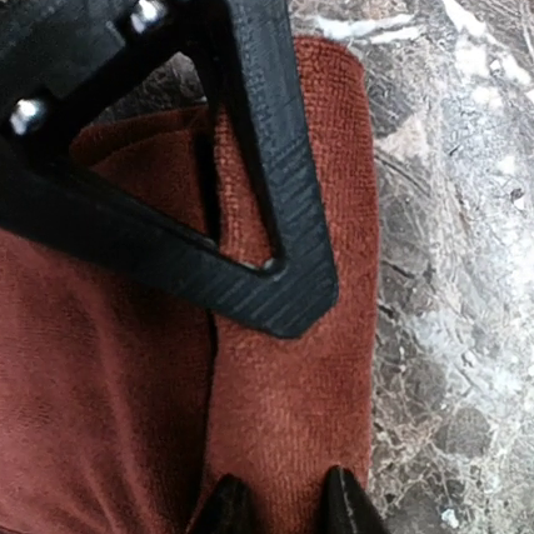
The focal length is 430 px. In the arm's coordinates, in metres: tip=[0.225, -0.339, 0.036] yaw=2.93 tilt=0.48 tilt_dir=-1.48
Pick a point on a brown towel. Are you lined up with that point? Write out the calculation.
Brown towel: pixel (70, 405)
Where the gripper would land: (288, 490)
Gap right in the picture ≈ -0.069 m
Gap up in the picture ≈ 0.013 m
Picture right, in the arm's axes = (cos(yaw), sin(yaw)) = (cos(2.93), sin(2.93)) = (-0.978, 0.210)
Picture up, in the arm's axes = (-sin(yaw), cos(yaw)) = (-0.210, -0.978)
Move = gap right × picture right + gap up × picture up = -0.069 × (-0.978, 0.210) + 0.013 × (-0.210, -0.978) = (0.065, -0.027) m
New position = tip + move = (0.225, -0.339) + (0.065, -0.027) = (0.290, -0.366) m
Distance to move = √(0.065² + (-0.027)²) = 0.070 m
Lined up (within 0.02 m)? 0.070 ≥ 0.02, so no
